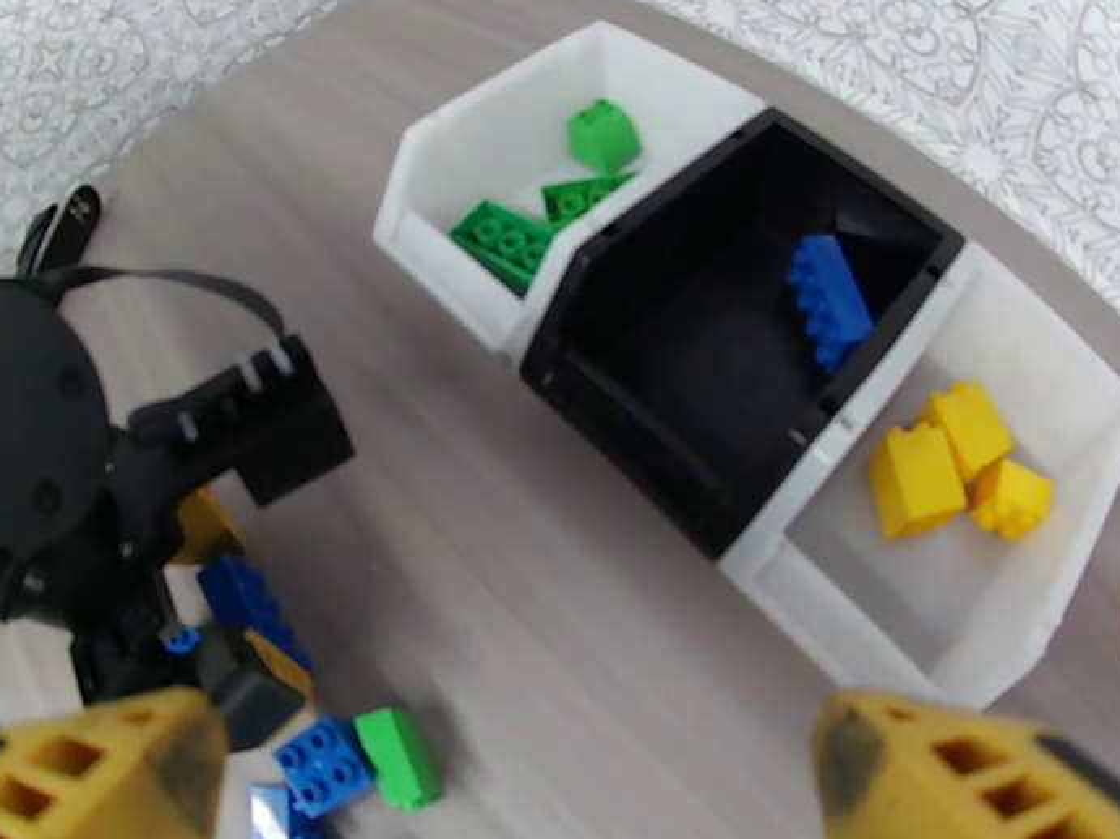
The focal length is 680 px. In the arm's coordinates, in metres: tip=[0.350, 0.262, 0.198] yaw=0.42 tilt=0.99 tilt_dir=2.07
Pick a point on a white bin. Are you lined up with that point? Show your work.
White bin: at (435, 258)
Spot straight below the gripper: (593, 749)
Gap right in the picture ≈ -0.065 m
Gap up in the picture ≈ 0.224 m
Picture right, in the arm's axes = (cos(yaw), sin(yaw)) = (cos(0.42), sin(0.42)) = (0.913, 0.408)
Picture up, in the arm's axes = (-sin(yaw), cos(yaw)) = (-0.408, 0.913)
Move = gap right · picture right + gap up · picture up = -0.065 · (0.913, 0.408) + 0.224 · (-0.408, 0.913) = (-0.151, 0.178) m
New position = tip + move = (0.350, 0.262) + (-0.151, 0.178) = (0.199, 0.440) m
Distance to move = √((-0.151)² + 0.178²) = 0.233 m
Lined up (within 0.02 m)? 0.233 ≥ 0.02, so no
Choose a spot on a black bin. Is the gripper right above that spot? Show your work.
Black bin: at (694, 379)
Spot straight below the gripper: (593, 749)
Gap right in the picture ≈ 0.056 m
Gap up in the picture ≈ 0.167 m
Picture right, in the arm's axes = (cos(yaw), sin(yaw)) = (cos(0.42), sin(0.42)) = (0.913, 0.408)
Picture up, in the arm's axes = (-sin(yaw), cos(yaw)) = (-0.408, 0.913)
Move = gap right · picture right + gap up · picture up = 0.056 · (0.913, 0.408) + 0.167 · (-0.408, 0.913) = (-0.017, 0.175) m
New position = tip + move = (0.350, 0.262) + (-0.017, 0.175) = (0.333, 0.437) m
Distance to move = √((-0.017)² + 0.175²) = 0.176 m
Lined up (within 0.02 m)? 0.176 ≥ 0.02, so no
